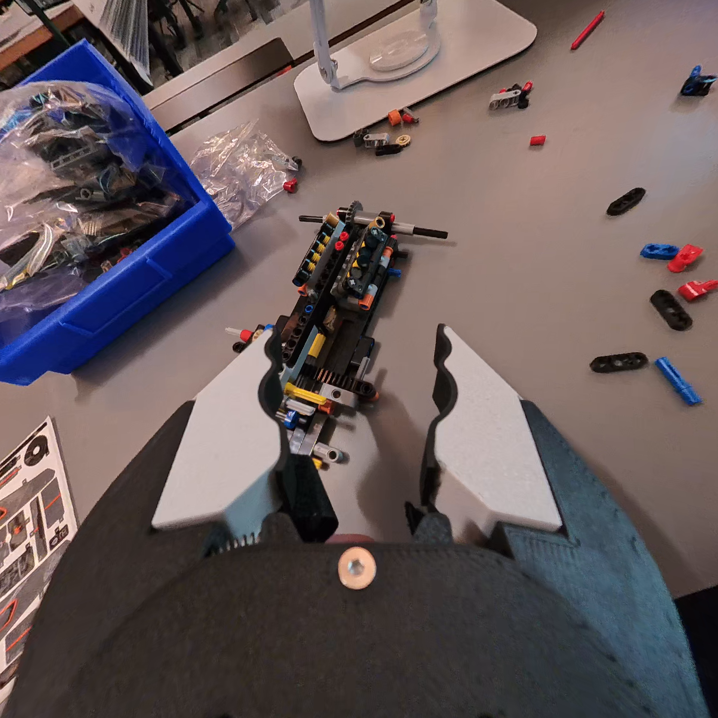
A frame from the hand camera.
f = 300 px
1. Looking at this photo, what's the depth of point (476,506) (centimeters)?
6.2 cm
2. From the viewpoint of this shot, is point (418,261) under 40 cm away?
Yep
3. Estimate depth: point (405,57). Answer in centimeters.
30.5 cm
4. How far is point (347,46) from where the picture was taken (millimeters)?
362 mm
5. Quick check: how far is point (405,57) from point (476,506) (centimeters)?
41.6 cm
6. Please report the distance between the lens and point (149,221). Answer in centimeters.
23.8 cm
